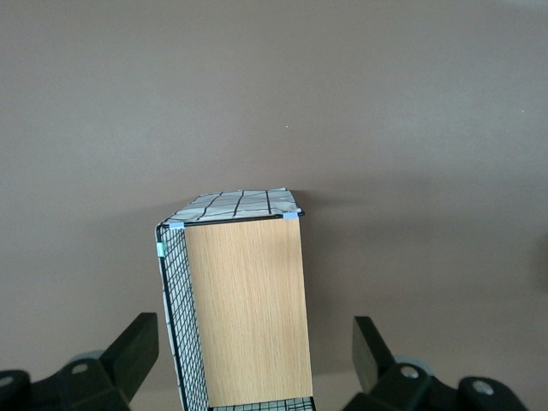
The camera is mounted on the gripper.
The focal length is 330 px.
What depth does the camera see the point at <263, 43> at? Tell me briefly.
51.5 cm, roughly.
Give an estimate of the distance between the point at <107, 343> and the point at <263, 43>. Tell me briefly.
Straight line: 59.9 cm.
What's the camera depth reading for the point at <107, 343>? Answer in a sentence.
The camera is 61.9 cm from the point at <107, 343>.
Which is further off, the point at <150, 321> or the point at <257, 96>? Tell me briefly.
Looks like the point at <257, 96>.
Calculate the distance from the point at <460, 21> to the point at <94, 219>. Answer in a sentence.
The distance is about 67.0 cm.
Compute the norm of the vector from the point at <473, 26> to the point at <257, 96>. Tell me briefly.
roughly 35.9 cm
Quick one: depth of the point at <473, 26>? Tell me briefly.
52.1 cm, roughly.
What's the camera's distance to the point at <460, 21>? Tell me briefly.
Approximately 51.9 cm.
